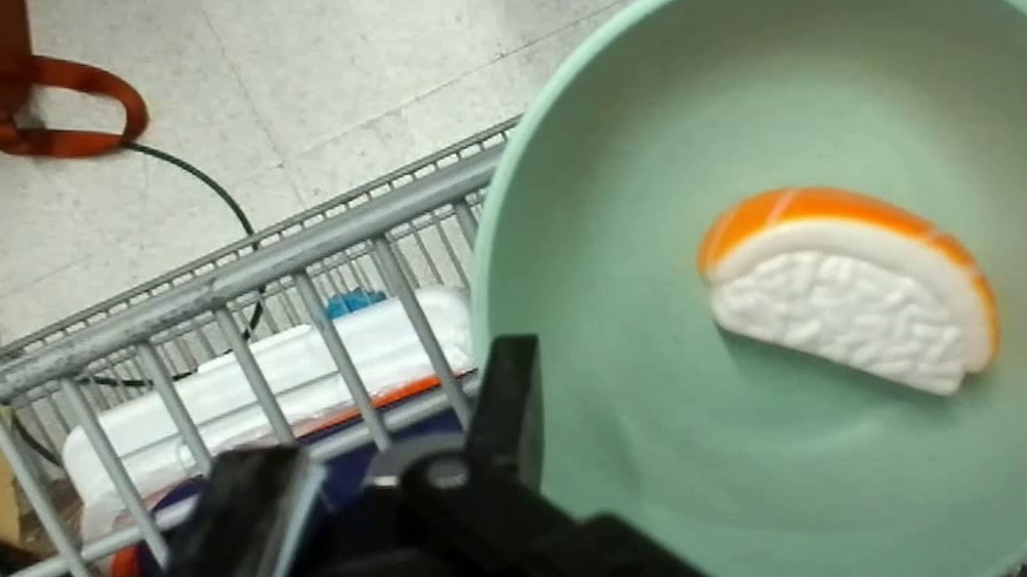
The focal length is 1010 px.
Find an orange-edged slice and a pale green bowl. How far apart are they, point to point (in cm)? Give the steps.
Orange-edged slice: at (838, 276), depth ≈ 19.2 cm
Pale green bowl: at (856, 59), depth ≈ 18.2 cm
Difference across the image ≈ 3.9 cm
Depth difference = 19.2 - 18.2 = 1.0 cm
Straight-line distance = √(difference across the image² + depth difference²) = √(3.9² + 1.0²) = 4.0 cm
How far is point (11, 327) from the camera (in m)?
0.944
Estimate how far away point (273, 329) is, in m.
0.930
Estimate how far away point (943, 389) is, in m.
0.194
